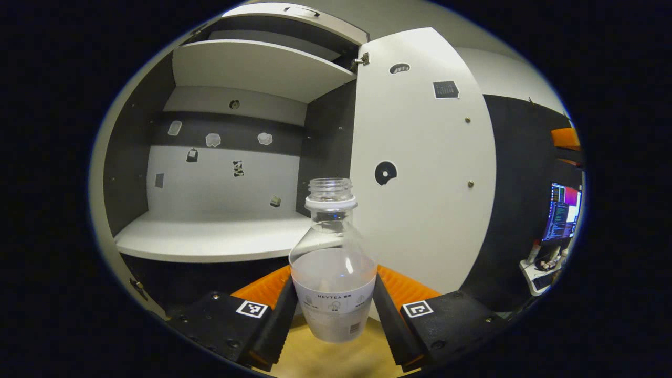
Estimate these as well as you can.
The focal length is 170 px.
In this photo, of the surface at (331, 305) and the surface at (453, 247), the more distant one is the surface at (453, 247).
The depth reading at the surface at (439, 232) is 18.0 cm.
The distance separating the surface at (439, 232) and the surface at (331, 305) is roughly 16.7 cm.
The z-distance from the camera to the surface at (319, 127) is 44.7 cm.
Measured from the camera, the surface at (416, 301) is 7.3 cm away.
